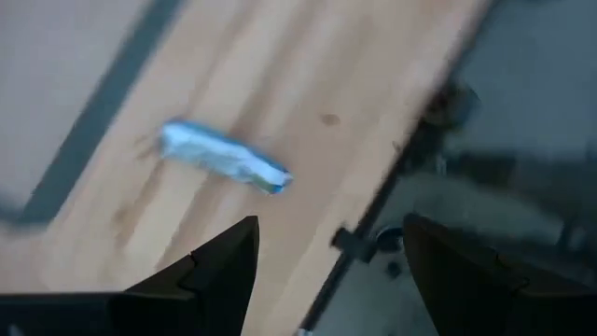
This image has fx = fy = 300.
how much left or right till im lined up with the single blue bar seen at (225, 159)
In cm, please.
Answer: 8.6 left
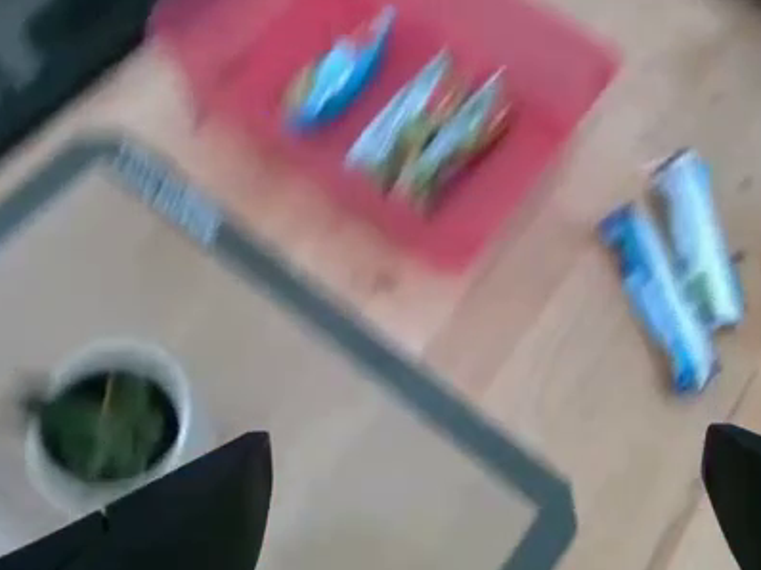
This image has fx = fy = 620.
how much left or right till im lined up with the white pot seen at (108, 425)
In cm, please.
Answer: 15.8 left
